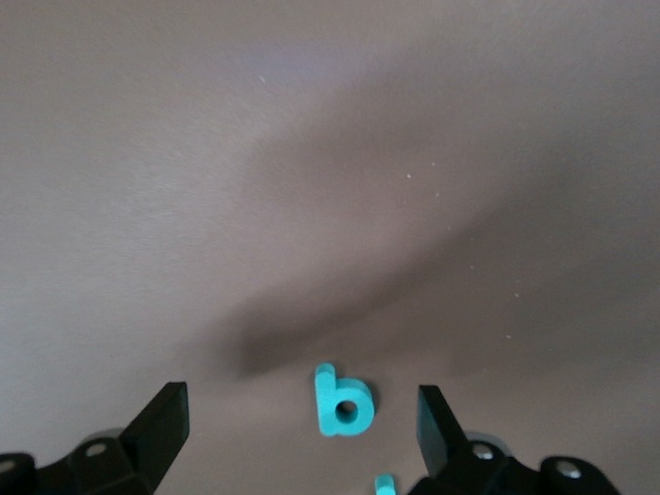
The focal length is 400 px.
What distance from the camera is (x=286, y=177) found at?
15.8 cm

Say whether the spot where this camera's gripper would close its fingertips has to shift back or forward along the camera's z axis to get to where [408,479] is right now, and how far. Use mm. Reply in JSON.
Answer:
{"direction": "forward", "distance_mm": 25}

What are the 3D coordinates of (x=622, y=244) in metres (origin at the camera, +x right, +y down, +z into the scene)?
(0.118, -0.002, 0.161)

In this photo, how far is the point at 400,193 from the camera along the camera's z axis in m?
0.159

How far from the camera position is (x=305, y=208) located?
161mm

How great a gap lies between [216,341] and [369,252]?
78 mm

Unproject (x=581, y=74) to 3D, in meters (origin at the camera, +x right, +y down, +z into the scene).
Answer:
(0.092, -0.065, 0.147)

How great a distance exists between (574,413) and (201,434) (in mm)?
172

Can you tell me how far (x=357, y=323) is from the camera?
17.1 cm

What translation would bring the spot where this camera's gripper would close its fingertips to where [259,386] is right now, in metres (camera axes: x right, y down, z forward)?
(-0.022, 0.002, 0.015)

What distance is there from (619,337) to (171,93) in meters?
0.210

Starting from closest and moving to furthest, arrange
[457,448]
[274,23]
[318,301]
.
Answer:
[457,448], [274,23], [318,301]

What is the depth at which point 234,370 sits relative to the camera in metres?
0.178

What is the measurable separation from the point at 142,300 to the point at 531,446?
188 mm

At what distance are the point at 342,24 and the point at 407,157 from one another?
5.4 centimetres

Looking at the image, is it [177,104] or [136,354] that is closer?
[177,104]

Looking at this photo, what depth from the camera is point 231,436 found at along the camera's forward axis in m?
0.186

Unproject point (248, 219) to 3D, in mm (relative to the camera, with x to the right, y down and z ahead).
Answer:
(-34, -12, 162)

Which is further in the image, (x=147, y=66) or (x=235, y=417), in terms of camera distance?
(x=235, y=417)

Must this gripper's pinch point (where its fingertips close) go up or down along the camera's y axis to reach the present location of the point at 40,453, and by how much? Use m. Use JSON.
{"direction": "down", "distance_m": 0.038}

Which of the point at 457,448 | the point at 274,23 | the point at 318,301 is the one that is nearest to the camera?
the point at 457,448

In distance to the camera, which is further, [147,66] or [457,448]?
[147,66]

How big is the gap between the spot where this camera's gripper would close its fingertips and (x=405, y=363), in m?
0.045

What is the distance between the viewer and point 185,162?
158mm

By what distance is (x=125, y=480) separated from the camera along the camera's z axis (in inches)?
3.41

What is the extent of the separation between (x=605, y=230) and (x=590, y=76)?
0.197ft

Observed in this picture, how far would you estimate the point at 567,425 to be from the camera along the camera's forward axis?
18.0 cm
